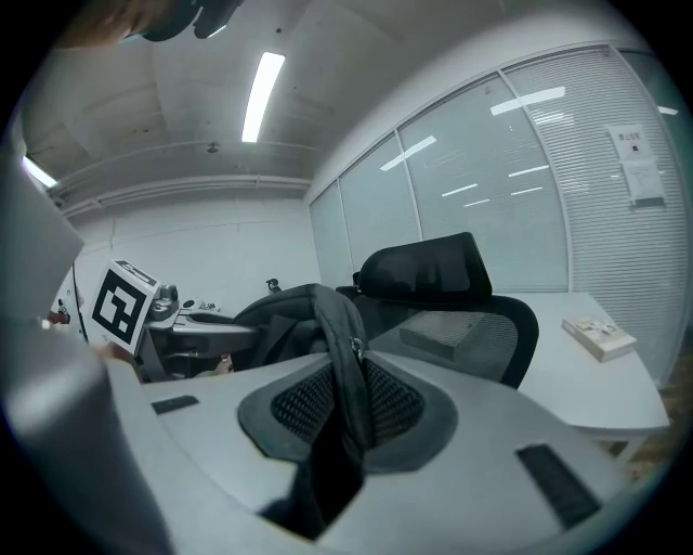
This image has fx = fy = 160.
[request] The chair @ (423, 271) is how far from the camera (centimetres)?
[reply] ~39.2 centimetres
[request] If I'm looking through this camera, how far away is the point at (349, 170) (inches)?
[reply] ~75.5 inches
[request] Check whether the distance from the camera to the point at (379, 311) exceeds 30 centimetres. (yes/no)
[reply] Yes
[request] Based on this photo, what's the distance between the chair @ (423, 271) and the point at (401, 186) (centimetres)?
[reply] ~130.8 centimetres
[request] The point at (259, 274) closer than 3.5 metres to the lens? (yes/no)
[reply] Yes
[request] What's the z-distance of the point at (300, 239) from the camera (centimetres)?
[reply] ~295.7 centimetres
